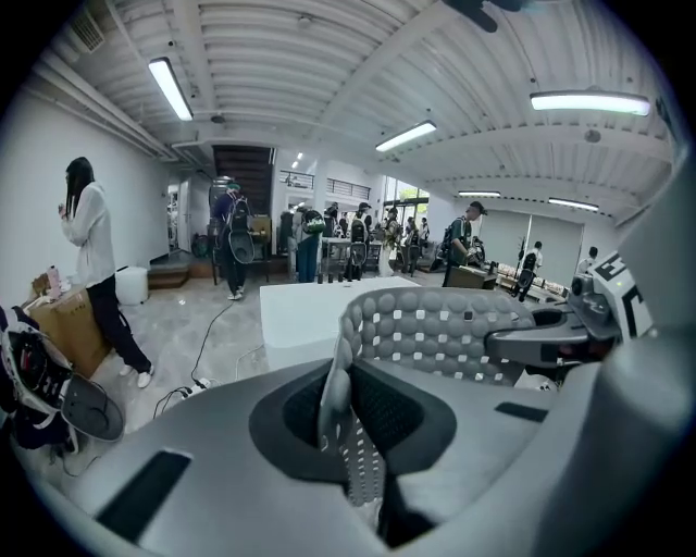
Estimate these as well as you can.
Input: depth from camera for pixel column 225, row 149
Output: 2.4 metres
Input: Straight-line distance, pixel column 225, row 149 to pixel column 446, row 310?
Output: 4.4 metres
Input: Which has the lower depth value, pixel column 486, row 302 or pixel column 272, row 281?
Output: pixel column 486, row 302
Input: Quick sanity check: pixel column 297, row 245 more than 5 metres out from the camera?
Output: no
